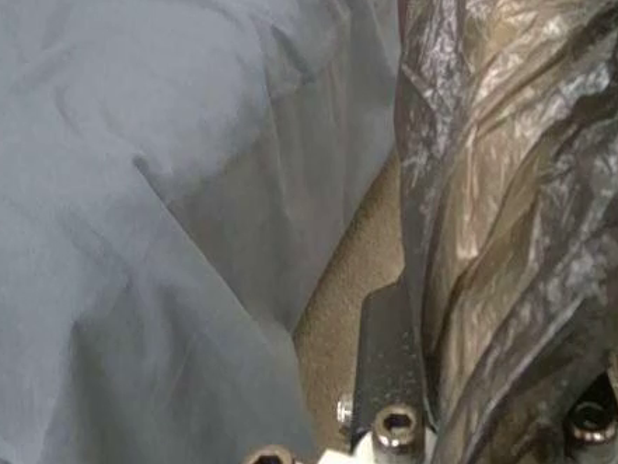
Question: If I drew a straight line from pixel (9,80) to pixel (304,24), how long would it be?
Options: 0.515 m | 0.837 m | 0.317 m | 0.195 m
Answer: 0.195 m

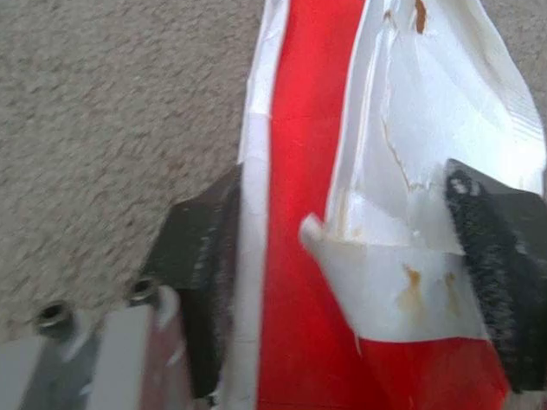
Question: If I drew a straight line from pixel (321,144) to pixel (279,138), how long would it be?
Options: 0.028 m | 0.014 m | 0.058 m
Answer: 0.014 m

